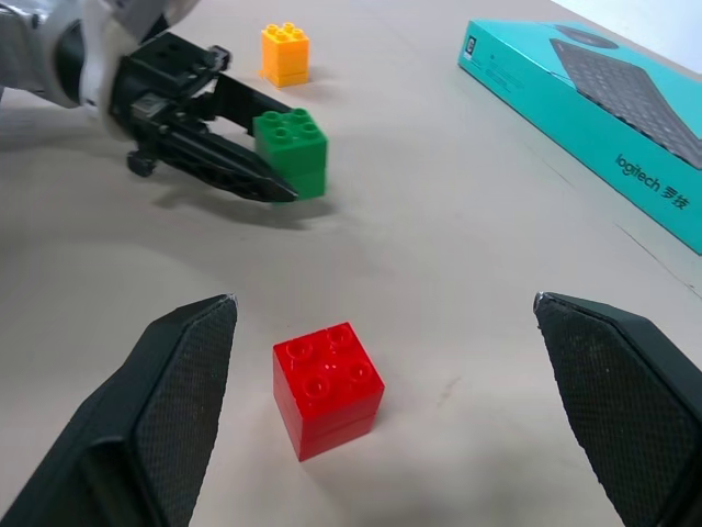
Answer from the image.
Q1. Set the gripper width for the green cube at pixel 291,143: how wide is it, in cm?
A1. Approximately 3.3 centimeters.

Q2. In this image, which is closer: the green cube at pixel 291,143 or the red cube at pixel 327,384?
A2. Looks like the red cube.

